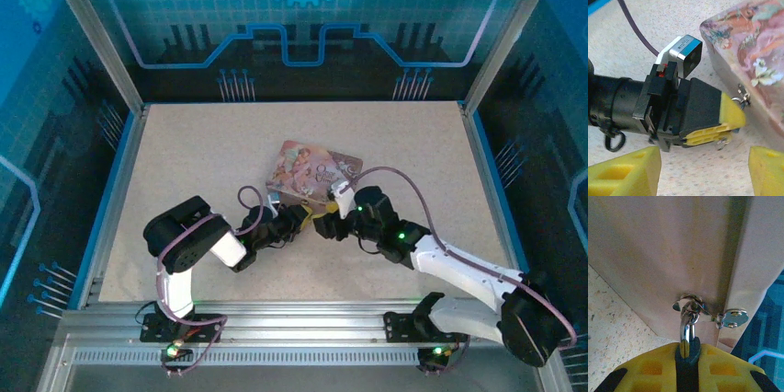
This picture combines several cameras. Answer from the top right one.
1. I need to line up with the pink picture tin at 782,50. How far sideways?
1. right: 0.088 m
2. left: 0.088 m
1
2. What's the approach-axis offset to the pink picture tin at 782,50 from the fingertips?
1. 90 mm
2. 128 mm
2
